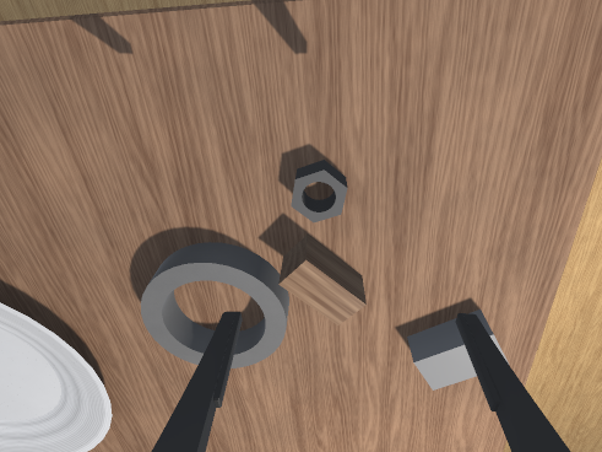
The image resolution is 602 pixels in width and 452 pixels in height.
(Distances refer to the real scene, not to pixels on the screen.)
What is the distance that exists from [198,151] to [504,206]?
20.3 cm

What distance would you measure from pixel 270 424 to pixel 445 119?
336 millimetres

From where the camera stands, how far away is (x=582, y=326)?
3.618ft

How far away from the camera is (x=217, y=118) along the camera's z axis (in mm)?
215

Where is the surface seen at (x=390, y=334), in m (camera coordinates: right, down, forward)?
(0.075, 0.090, 0.302)

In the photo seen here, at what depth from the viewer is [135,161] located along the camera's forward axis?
233 millimetres

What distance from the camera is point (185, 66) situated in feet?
0.658

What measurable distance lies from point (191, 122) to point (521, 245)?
23.7cm

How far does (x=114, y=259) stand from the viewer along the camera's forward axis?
276 mm

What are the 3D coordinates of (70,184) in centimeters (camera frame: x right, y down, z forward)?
(-15.3, -2.8, 24.4)

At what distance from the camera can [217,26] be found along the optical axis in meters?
0.189

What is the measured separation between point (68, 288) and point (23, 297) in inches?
1.63

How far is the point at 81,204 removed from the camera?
25.2 centimetres

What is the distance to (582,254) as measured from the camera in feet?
3.171

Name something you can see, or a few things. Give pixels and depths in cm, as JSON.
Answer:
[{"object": "nut", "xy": [323, 205], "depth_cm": 23.2}, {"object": "block", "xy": [323, 280], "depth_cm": 23.6}, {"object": "plate", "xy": [3, 383], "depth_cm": 35.7}]
